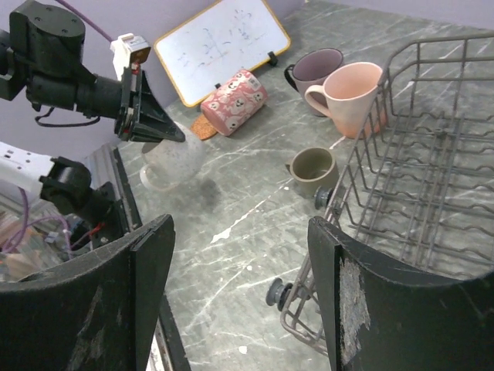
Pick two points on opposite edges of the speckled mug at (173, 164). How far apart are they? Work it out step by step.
Actual span: about 7.4 cm
Edge pixels: (159, 143), (184, 180)
Span in pixels = sqrt((184 - 159)^2 + (180 - 143)^2) = 45 px
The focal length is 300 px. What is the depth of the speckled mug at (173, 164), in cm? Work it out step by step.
Distance from the camera = focal length * actual span / span in pixels = 300 * 7.4 / 45 = 49.3 cm
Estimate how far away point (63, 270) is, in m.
0.074
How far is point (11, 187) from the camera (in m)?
0.797
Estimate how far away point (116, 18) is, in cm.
72.5
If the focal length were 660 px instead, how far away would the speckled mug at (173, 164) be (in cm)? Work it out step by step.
Distance from the camera = focal length * actual span / span in pixels = 660 * 7.4 / 45 = 108.5 cm
